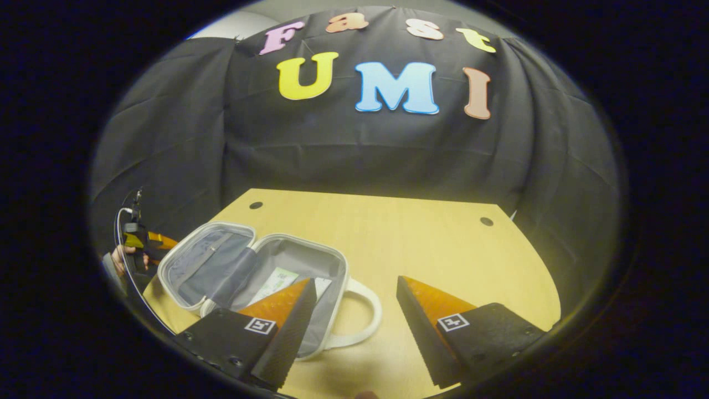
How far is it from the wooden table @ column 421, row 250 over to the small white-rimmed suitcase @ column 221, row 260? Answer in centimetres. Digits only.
47.7

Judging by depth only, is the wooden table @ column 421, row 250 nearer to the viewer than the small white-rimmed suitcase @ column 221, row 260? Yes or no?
no

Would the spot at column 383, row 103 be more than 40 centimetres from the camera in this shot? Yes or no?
yes

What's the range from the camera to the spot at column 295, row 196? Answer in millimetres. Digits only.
681

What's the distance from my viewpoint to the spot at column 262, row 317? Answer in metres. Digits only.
0.073

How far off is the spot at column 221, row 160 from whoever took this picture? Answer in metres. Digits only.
0.787

